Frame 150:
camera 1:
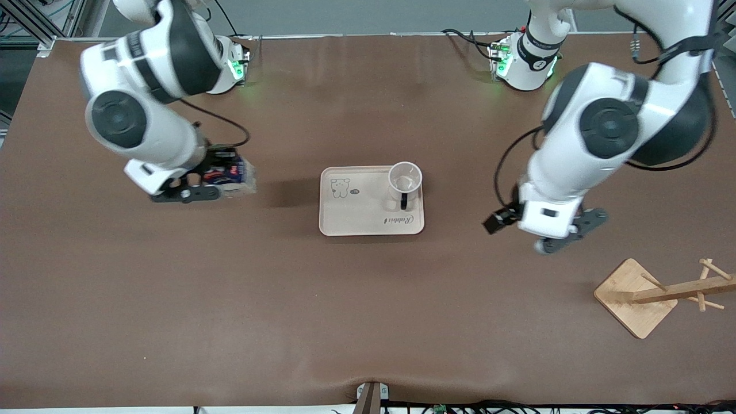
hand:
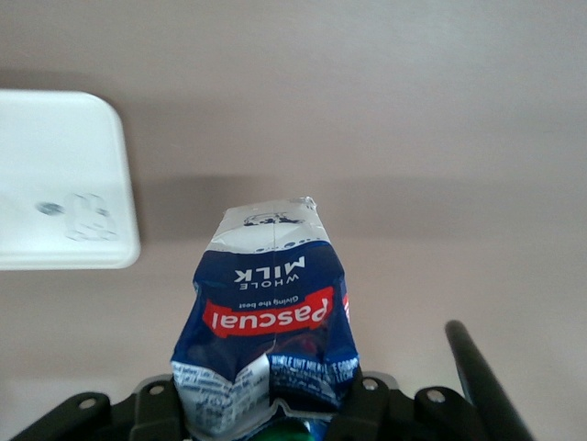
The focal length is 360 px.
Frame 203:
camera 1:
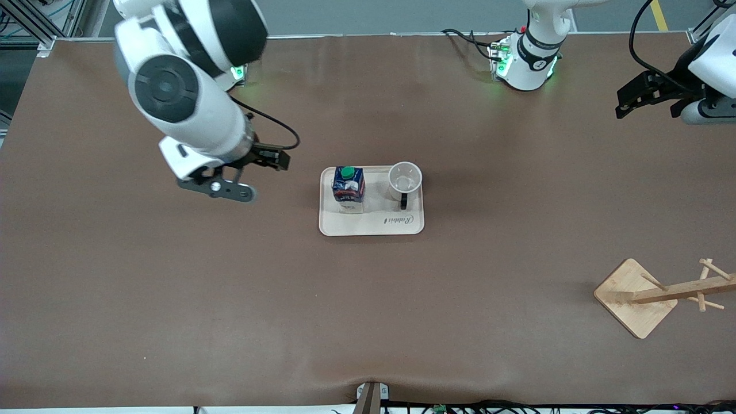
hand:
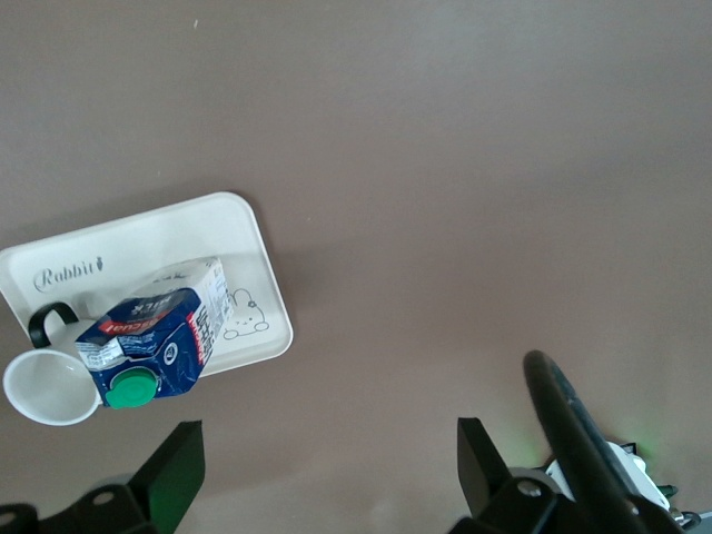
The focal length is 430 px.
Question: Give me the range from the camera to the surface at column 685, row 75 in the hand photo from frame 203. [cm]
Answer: 49.7

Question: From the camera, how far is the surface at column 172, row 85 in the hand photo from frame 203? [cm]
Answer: 44.8

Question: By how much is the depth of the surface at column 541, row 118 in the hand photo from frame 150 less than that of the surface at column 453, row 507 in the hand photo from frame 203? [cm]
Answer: 25.6

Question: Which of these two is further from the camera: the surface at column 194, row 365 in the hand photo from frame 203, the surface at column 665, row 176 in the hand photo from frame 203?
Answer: surface at column 665, row 176 in the hand photo from frame 203

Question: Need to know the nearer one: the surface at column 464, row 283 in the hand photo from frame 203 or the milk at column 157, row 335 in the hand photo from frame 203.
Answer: milk at column 157, row 335 in the hand photo from frame 203

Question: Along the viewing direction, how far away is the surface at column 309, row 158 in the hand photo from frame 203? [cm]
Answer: 48.7

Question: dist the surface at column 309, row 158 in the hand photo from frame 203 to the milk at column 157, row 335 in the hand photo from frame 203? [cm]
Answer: 25.4

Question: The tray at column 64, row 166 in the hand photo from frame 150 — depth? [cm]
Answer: 41.5

